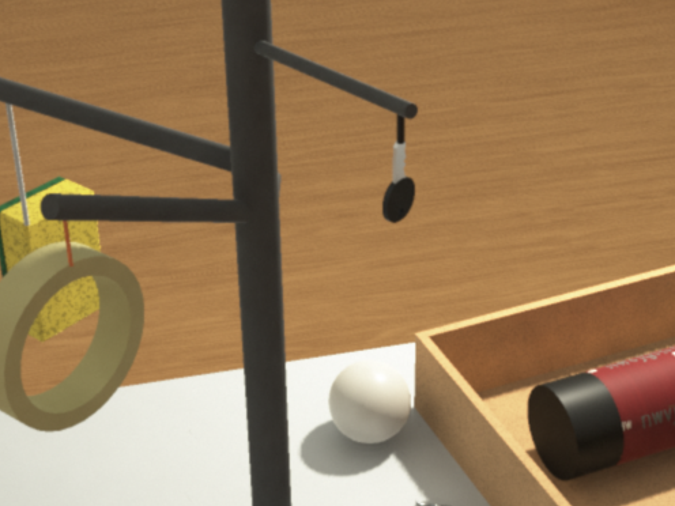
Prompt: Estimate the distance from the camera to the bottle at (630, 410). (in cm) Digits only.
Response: 106.0

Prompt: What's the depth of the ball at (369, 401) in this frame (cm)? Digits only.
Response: 109.4

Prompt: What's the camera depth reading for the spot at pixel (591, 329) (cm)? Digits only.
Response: 120.4

